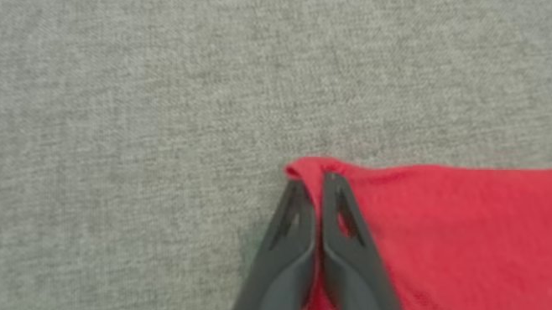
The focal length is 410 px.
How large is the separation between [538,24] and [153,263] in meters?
0.124

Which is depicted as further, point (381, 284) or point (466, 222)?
point (466, 222)

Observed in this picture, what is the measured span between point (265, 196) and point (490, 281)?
5.6cm

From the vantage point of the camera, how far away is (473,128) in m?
0.104

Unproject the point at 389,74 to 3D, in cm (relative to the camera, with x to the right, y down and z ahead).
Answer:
(3.1, -2.2, 10.9)

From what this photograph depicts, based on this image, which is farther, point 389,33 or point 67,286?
point 389,33

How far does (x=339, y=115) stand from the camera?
105mm

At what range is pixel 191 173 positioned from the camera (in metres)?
0.100

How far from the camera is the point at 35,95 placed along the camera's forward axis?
0.355 feet

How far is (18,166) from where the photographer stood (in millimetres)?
102

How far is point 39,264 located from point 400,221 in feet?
0.273

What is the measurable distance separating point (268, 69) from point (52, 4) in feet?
0.208

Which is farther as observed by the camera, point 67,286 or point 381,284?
point 67,286

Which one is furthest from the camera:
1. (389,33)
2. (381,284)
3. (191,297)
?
(389,33)

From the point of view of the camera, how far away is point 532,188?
0.323 feet

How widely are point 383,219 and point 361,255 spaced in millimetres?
22

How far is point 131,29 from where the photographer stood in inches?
4.51

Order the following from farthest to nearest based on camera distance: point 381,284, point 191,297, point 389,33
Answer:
point 389,33 > point 191,297 > point 381,284

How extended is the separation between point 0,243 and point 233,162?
0.183 ft

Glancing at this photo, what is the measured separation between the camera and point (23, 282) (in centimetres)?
9.3

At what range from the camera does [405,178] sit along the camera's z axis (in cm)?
10.0

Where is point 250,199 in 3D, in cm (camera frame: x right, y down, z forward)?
(-0.6, 1.1, 9.8)

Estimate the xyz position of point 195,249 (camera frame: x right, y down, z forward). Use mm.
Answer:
(-18, 22, 95)
